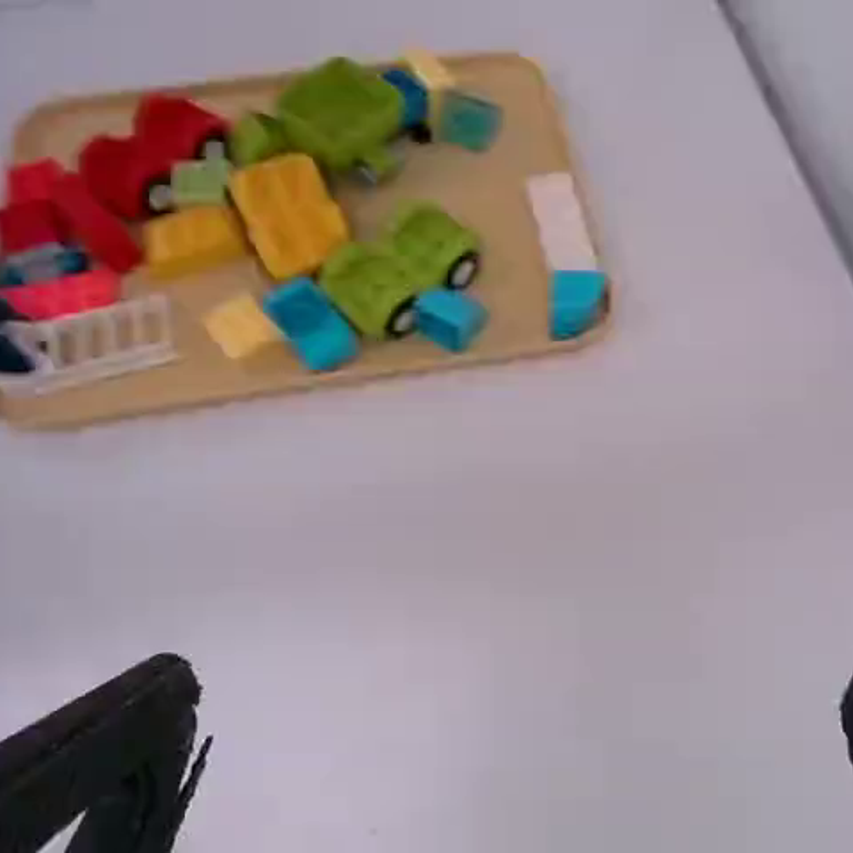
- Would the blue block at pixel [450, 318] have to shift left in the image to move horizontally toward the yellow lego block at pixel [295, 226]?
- Yes.
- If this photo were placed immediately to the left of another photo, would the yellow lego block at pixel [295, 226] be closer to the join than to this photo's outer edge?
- No.
